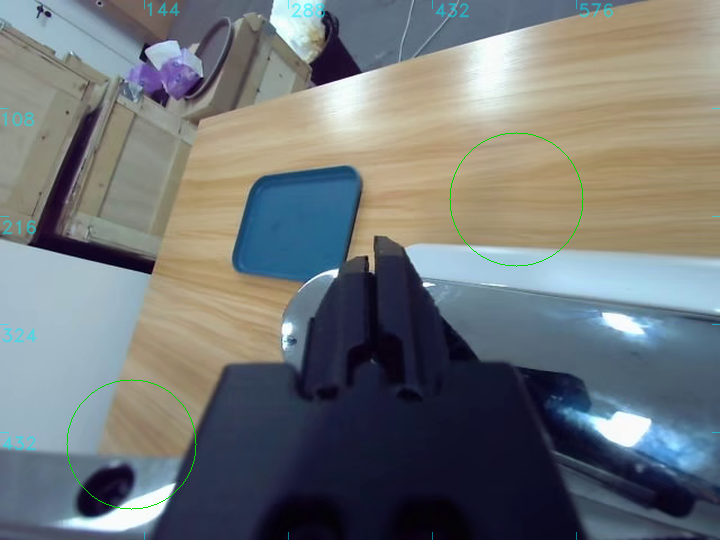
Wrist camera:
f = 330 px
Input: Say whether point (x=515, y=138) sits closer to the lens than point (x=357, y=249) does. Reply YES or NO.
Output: YES
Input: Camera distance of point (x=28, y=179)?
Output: 100.5 cm
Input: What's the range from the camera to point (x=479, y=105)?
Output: 35.9 cm
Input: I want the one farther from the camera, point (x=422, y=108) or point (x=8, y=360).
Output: point (x=8, y=360)
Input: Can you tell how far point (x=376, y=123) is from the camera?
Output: 43.5 cm
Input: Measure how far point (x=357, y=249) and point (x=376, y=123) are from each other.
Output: 17.1 cm
